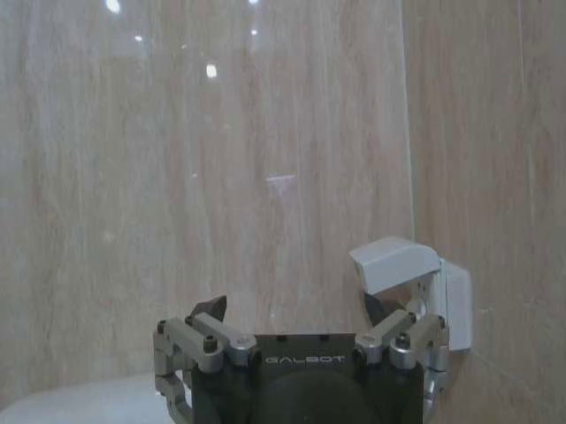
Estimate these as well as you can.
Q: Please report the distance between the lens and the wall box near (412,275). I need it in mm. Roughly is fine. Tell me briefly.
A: Estimated at 372 mm.
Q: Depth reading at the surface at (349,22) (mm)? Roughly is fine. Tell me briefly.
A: About 516 mm.
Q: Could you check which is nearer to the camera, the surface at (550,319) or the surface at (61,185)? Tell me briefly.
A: The surface at (550,319) is closer to the camera.
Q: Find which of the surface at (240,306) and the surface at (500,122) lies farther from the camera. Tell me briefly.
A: I think the surface at (240,306).
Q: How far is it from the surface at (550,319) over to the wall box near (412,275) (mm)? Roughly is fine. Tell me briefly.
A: Just about 138 mm.
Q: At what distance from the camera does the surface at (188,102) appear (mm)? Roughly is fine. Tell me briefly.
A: About 486 mm from the camera.
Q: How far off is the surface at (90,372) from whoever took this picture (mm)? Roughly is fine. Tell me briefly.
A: 482 mm from the camera.
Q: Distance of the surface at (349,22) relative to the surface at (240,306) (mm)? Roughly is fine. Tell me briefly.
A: It's about 426 mm.
